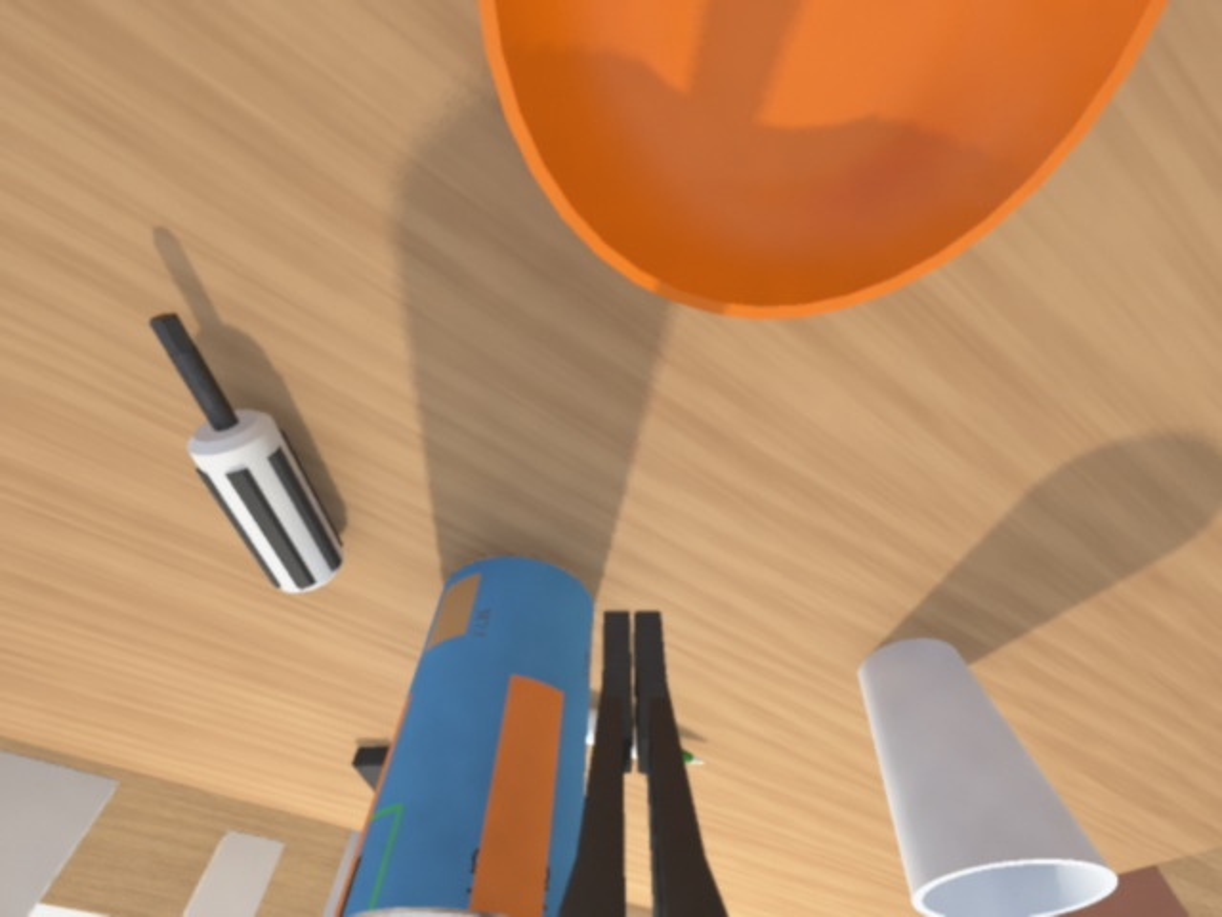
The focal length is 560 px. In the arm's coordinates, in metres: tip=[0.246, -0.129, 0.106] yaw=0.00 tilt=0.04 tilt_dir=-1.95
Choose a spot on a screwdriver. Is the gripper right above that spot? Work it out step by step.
Screwdriver: at (254, 476)
Where the gripper would land: (629, 458)
Gap right in the image ≈ -0.119 m
Gap up in the image ≈ 0.007 m (as if seen from straight overhead; perspective puts the point's pixel below the landing spot)
Image right, in the arm's axes = (cos(yaw), sin(yaw)) = (cos(0.00), sin(0.00)) = (1.000, 0.000)
Image up, in the arm's axes = (-sin(yaw), cos(yaw)) = (0.000, 1.000)
Move = gap right × image right + gap up × image up = -0.119 × (1.000, 0.000) + 0.007 × (0.000, 1.000) = (-0.119, 0.007) m
Goal = tip + move = (0.246, -0.129) + (-0.119, 0.007) = (0.127, -0.122) m
Distance to move = √((-0.119)² + 0.007²) = 0.119 m
Lined up (within 0.02 m)? 0.119 ≥ 0.02, so no
